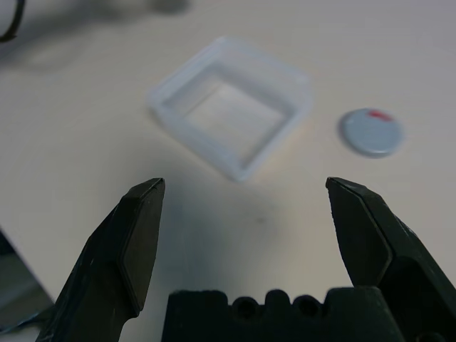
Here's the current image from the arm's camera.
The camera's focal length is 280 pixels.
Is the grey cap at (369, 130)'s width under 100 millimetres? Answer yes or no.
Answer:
yes
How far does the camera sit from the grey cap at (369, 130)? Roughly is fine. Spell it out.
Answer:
two hundred forty-nine millimetres
